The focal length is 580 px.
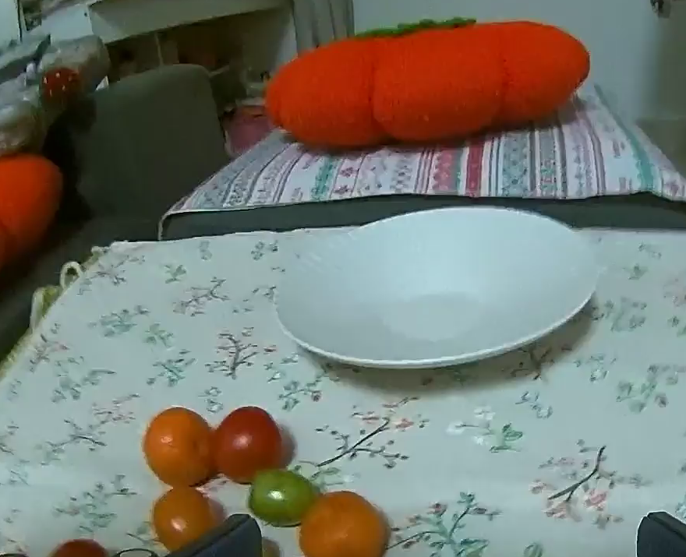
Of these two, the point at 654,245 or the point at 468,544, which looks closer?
the point at 468,544

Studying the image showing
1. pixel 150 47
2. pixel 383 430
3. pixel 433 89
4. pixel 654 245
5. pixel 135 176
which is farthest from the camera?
pixel 150 47

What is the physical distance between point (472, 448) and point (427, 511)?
4.6 cm

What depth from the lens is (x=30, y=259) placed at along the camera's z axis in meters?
0.588

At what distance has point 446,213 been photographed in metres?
0.462

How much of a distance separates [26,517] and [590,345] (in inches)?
14.63

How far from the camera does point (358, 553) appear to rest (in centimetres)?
21.9

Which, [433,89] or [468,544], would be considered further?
[433,89]

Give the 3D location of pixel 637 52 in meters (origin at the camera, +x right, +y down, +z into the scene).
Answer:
(0.919, -0.794, 1.652)

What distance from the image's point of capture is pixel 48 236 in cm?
63.6

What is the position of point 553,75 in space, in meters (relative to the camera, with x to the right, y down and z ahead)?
(0.199, -0.210, 0.532)

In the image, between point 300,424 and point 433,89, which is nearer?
point 300,424

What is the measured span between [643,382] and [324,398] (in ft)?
0.618

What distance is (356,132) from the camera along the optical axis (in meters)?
0.576

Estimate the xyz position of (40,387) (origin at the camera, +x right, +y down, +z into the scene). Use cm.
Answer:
(-24.9, 7.5, 42.2)

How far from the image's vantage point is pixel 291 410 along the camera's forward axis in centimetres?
33.8

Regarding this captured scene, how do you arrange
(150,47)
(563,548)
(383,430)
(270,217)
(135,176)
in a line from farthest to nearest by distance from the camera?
(150,47), (135,176), (270,217), (383,430), (563,548)

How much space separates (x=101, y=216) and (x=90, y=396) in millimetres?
388

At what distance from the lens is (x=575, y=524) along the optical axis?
0.223 meters

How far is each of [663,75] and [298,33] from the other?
1236 mm

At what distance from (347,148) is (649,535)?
56.1 cm

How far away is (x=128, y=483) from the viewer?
30.7 centimetres

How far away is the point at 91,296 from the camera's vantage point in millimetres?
518
